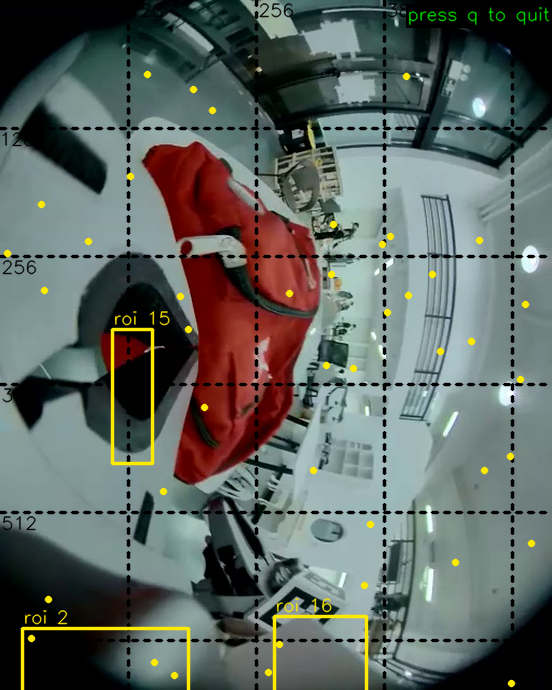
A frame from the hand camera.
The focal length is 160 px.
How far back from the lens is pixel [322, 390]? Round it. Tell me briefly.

I'd say 3.8 m.

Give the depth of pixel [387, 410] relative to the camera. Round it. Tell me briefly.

Depth: 4.0 m.

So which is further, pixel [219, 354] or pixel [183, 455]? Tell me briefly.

Looks like pixel [183, 455].

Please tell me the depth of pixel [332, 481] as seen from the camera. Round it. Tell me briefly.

Somewhere near 2.6 m.

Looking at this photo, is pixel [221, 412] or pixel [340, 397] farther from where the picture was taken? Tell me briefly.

Pixel [340, 397].

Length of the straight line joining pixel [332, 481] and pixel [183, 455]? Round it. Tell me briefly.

My estimate is 3.7 m.

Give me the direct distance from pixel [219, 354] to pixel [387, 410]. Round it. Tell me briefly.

Close to 5.5 m.

